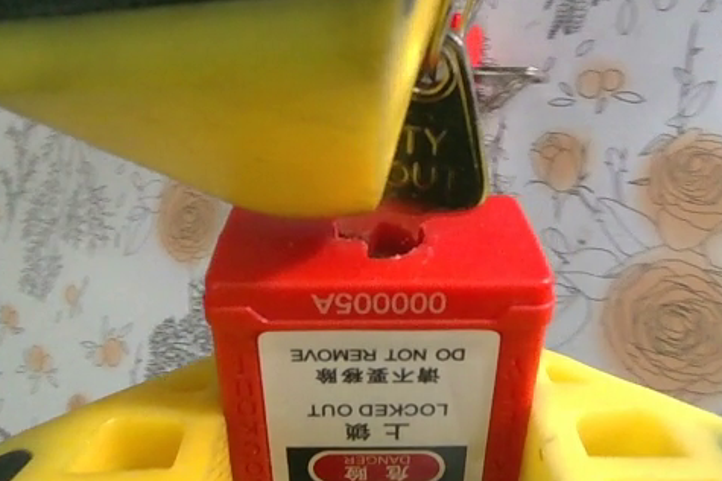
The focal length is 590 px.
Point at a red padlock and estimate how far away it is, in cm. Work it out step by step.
Pixel: (379, 337)
Edge pixels: (218, 361), (537, 361)
Apparent span = 537 - 218 = 319 px
Real span ≈ 3.5 cm
Distance from the camera = focal length × real span / apparent span = 590 × 3.5 / 319 = 6.5 cm
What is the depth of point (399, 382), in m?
0.065
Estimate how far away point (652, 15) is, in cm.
17.9
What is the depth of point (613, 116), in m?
0.181
